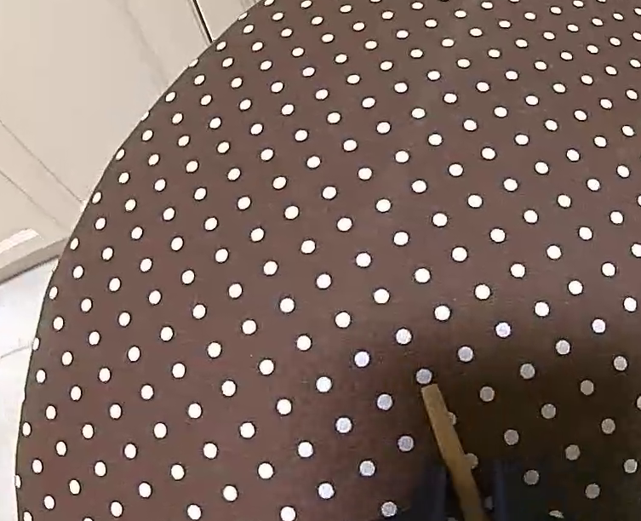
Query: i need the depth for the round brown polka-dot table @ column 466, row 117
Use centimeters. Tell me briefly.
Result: It's about 15.3 cm away.
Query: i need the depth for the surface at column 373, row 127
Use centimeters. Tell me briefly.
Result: It's about 15.7 cm away.
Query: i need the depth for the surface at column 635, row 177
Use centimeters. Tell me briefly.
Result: It's about 13.5 cm away.
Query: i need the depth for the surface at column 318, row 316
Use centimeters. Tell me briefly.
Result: It's about 13.6 cm away.
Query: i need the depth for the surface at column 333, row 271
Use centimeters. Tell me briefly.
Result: It's about 14.0 cm away.
